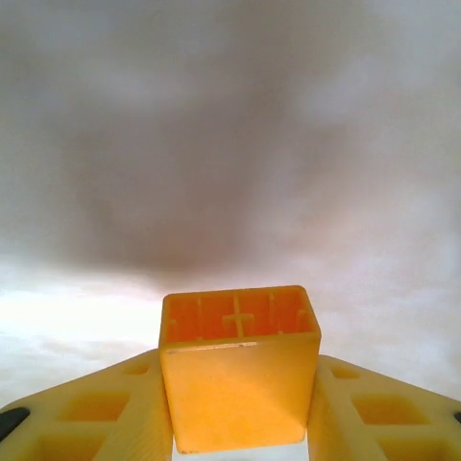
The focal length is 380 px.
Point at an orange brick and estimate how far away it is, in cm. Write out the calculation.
Location: (240, 376)
Edge pixels: (163, 376), (317, 362)
Apparent span = sqrt((317 - 163)^2 + (376 - 362)^2) = 155 px
Actual span ≈ 3.2 cm
Depth = focal length * actual span / apparent span = 380 * 3.2 / 155 = 7.8 cm
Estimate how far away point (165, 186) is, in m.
0.097
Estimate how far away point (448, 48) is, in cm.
10.5
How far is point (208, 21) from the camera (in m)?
0.082
